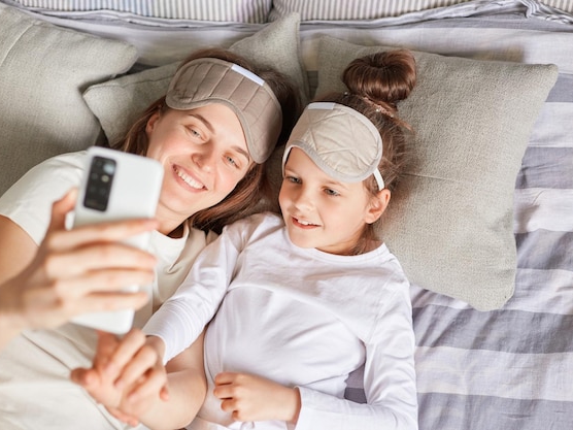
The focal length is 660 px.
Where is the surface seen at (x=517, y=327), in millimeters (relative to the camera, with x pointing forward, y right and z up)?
(1525, 537, -261)

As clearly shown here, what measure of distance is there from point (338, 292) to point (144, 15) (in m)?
1.03

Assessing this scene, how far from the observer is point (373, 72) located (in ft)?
4.95

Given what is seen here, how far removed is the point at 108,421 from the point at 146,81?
86cm

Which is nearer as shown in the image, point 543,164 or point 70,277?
point 70,277

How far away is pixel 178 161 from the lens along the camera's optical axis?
55.9 inches

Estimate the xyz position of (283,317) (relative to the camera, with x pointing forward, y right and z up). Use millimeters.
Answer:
(1413, -6, -220)

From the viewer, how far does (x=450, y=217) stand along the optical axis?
1498mm

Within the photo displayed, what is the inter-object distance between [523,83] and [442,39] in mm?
292

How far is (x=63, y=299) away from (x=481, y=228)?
3.31 feet

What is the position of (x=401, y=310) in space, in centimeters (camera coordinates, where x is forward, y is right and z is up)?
(144, 25, -21)

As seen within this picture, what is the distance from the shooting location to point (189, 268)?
153cm

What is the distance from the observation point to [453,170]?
1.50 meters

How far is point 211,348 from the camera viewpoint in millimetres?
1432

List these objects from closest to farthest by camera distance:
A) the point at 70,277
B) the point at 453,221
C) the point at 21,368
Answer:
the point at 70,277 < the point at 21,368 < the point at 453,221

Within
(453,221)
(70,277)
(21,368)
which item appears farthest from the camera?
(453,221)

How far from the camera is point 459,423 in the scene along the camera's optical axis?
145 centimetres

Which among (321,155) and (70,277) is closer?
(70,277)

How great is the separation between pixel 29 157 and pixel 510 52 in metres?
1.25

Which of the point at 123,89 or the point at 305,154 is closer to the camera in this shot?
the point at 305,154

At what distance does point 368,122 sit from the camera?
141cm

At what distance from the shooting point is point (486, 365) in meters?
1.49

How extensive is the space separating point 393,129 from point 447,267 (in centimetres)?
34
